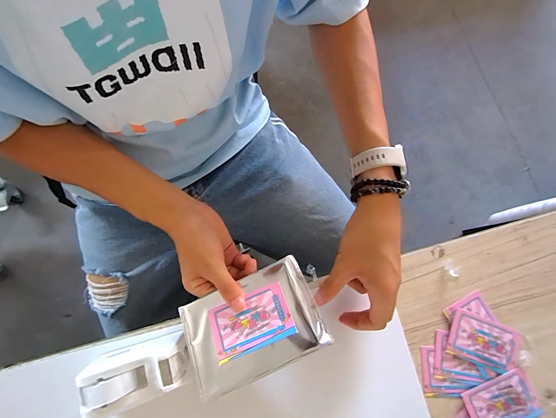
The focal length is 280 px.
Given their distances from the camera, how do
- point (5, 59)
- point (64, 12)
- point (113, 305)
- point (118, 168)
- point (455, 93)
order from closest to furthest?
point (64, 12)
point (5, 59)
point (118, 168)
point (113, 305)
point (455, 93)

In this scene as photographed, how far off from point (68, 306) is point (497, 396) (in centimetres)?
126.4

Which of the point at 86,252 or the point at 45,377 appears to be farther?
the point at 86,252

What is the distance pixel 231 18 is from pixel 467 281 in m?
0.41

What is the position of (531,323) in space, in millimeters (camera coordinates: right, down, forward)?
(315, 141, 350)

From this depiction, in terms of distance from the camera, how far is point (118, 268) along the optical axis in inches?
16.70

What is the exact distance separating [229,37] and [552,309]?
49.6 cm

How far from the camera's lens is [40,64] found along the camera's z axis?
0.729ft

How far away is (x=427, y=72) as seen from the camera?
151.5cm

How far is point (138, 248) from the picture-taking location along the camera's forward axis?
42.6 centimetres

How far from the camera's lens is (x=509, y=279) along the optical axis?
357 millimetres

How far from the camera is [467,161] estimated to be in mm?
1300

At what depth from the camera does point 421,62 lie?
60.28 inches

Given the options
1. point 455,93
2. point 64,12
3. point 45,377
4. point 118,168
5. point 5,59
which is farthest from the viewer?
point 455,93

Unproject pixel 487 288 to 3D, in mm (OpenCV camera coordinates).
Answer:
(266, 101, 359)

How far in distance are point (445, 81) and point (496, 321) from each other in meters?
1.47

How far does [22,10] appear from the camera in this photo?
7.13 inches

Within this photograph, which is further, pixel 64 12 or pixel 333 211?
pixel 333 211

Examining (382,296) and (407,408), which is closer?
(382,296)

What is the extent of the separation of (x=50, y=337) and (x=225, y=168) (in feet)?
3.54

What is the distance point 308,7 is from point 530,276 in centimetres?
41.9

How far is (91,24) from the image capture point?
0.21m

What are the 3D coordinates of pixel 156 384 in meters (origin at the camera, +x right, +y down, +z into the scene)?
(-0.128, 0.185, 0.298)
